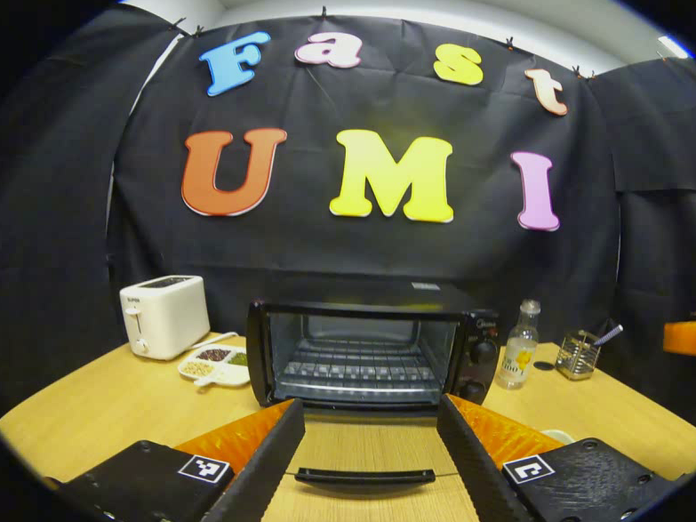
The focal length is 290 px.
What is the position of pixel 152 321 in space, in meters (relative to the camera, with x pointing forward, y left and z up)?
(0.430, 0.372, -0.118)

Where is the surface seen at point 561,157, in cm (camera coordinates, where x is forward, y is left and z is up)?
(66.4, -66.8, 39.7)

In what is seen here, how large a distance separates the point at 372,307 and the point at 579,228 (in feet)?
2.636

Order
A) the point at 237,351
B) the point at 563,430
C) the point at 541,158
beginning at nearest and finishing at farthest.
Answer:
the point at 563,430 < the point at 237,351 < the point at 541,158

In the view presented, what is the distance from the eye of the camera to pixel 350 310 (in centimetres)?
32.4

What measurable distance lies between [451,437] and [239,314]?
0.702 metres

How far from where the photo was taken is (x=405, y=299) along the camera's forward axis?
1.282 ft

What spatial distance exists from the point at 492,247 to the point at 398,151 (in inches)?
15.69

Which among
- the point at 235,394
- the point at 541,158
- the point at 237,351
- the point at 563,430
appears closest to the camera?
the point at 563,430

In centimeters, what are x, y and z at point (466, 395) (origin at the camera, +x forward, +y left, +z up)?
(31.5, -15.5, -20.2)

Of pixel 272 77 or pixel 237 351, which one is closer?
pixel 237 351

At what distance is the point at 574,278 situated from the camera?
2.247ft

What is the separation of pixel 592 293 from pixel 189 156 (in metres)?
1.364

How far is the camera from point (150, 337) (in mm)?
434

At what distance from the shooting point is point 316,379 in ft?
1.298

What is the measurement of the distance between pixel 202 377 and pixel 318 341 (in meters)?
0.235

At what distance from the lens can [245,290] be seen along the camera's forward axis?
2.330 feet

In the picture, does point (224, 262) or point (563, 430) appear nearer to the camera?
point (563, 430)

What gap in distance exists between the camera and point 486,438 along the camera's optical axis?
3.17 inches

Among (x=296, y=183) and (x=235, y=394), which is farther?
(x=296, y=183)

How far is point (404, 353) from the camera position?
0.482 m

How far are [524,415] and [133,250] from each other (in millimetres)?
1063

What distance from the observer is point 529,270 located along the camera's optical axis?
0.700 m
